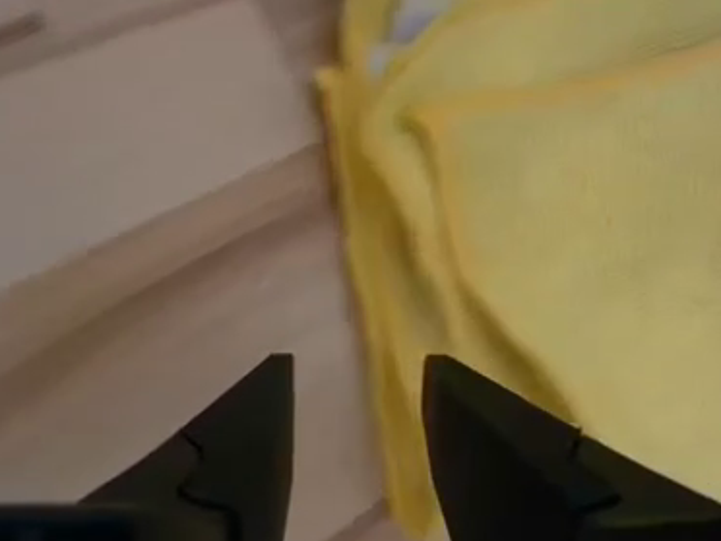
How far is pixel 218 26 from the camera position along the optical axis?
0.514 ft

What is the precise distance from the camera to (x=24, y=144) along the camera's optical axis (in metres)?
0.137

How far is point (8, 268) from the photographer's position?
0.134 meters

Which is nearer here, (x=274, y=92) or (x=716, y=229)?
(x=274, y=92)

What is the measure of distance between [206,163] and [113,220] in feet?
0.087

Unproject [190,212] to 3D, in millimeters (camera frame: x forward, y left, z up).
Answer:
(152, 42, 14)

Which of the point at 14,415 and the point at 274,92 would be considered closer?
the point at 14,415

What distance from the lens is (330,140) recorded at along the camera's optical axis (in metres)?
0.167

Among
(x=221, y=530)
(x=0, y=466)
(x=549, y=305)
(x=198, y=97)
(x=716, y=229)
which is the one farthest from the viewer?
(x=716, y=229)

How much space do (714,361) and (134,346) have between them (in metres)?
0.173

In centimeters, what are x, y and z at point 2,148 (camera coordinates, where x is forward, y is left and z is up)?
(13.5, 8.1, 2.8)

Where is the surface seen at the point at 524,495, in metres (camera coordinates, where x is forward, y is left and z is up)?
(0.070, -0.018, -0.025)

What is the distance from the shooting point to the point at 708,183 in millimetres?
203

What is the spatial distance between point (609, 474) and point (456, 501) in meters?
0.029

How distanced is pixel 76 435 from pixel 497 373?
108 millimetres

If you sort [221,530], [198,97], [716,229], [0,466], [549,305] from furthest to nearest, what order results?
[716,229], [549,305], [198,97], [0,466], [221,530]

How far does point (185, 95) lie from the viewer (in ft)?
0.500

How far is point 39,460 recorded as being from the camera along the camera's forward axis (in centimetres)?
13.5

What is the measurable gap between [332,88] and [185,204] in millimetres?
50

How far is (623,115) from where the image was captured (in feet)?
0.622

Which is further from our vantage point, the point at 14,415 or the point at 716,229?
the point at 716,229

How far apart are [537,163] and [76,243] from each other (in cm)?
12.2

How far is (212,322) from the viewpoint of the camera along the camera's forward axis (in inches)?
5.99
